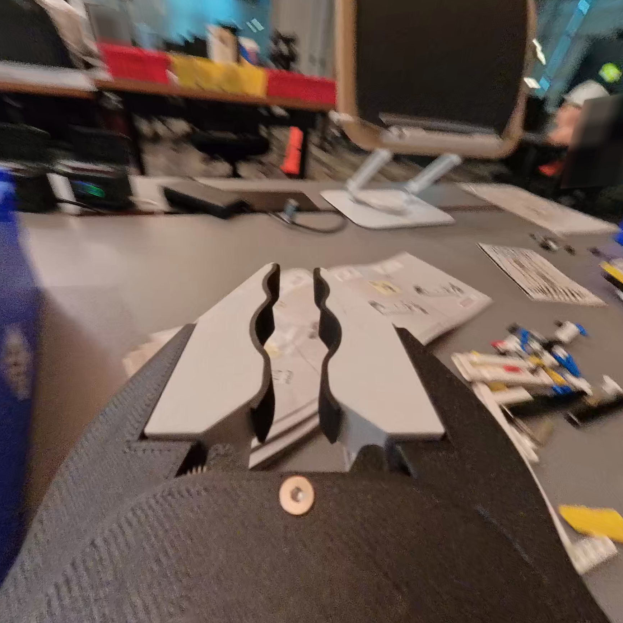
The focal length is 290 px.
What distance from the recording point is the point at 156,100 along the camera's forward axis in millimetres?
1312

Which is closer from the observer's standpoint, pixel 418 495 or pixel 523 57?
pixel 418 495

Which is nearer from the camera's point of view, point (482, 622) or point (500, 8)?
point (482, 622)

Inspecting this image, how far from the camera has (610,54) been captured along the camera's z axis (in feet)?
13.828

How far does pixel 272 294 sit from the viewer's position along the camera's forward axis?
0.387 ft

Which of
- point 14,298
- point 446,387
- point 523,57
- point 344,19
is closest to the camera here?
point 446,387

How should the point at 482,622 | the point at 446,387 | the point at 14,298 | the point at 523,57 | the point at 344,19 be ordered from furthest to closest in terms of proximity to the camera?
1. the point at 523,57
2. the point at 344,19
3. the point at 14,298
4. the point at 446,387
5. the point at 482,622

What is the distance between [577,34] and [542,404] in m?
7.739

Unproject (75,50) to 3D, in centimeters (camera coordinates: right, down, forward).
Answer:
(-179.2, -198.8, 204.0)

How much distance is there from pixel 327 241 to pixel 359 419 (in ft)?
1.236

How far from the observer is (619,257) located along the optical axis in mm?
525

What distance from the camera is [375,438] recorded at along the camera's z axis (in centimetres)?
6.7

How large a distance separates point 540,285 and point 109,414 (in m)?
0.502

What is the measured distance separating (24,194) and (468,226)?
27.10 inches

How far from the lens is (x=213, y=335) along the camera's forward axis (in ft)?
0.296

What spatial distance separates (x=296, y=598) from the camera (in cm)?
4.2

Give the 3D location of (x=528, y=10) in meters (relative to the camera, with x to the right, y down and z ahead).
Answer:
(0.318, -0.444, 0.416)

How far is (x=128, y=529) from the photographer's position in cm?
4.7

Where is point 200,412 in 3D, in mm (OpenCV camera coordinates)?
(-26, 23, 68)

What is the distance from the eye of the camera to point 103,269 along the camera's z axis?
29.6 centimetres

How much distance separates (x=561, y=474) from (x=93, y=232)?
50.7cm

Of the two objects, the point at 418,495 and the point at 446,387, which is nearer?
the point at 418,495
